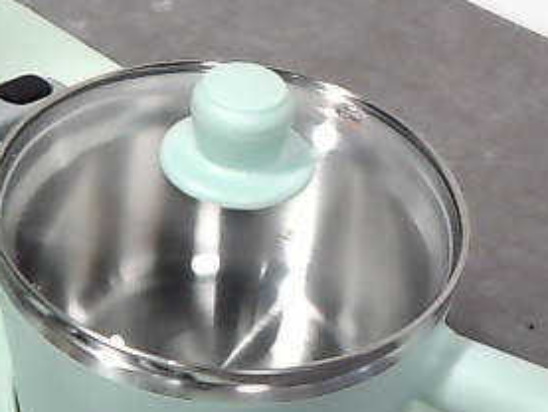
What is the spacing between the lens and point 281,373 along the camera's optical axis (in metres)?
0.240

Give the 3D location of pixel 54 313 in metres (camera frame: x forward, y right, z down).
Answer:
(0.253, -0.062, 0.031)

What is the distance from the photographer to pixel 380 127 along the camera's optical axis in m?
0.326

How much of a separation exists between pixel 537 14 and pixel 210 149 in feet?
1.722

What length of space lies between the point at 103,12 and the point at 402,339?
483mm

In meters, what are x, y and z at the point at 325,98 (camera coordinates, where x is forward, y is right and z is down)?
(0.330, 0.019, -0.039)

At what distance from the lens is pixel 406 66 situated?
66.6 cm

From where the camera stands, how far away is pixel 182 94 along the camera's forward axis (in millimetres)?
347

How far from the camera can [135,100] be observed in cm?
34.1

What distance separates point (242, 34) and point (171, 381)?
1.530 feet

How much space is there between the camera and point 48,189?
314mm

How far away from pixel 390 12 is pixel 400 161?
1.414 ft

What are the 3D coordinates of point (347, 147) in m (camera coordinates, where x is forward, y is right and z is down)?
(0.326, 0.026, -0.021)

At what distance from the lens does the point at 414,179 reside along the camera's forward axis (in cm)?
31.6

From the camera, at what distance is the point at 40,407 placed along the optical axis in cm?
28.8

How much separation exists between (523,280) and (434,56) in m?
0.238

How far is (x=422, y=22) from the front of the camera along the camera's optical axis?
2.362ft
